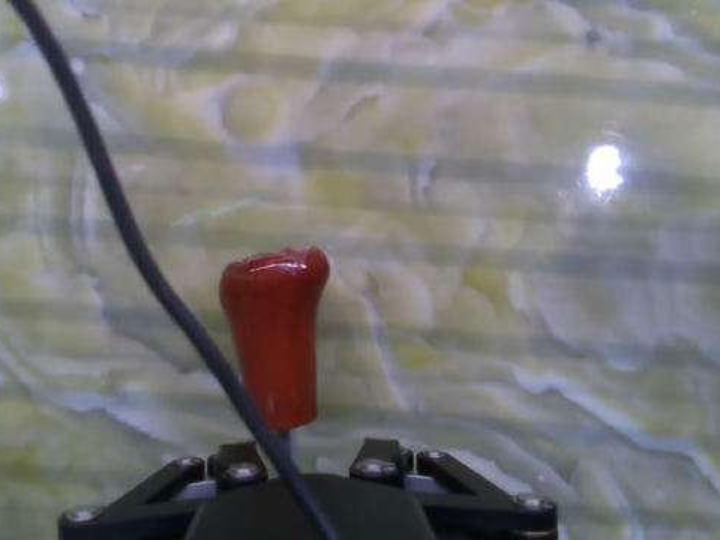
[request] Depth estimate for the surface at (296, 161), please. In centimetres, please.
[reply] 31 cm.
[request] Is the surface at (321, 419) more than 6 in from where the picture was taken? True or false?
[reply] True.
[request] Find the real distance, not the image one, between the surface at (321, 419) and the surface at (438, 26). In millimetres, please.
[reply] 191 mm.
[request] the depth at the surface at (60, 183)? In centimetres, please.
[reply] 31 cm.
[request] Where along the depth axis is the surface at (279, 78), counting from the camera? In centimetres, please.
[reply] 31 cm.
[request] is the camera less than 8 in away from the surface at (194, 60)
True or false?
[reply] False.
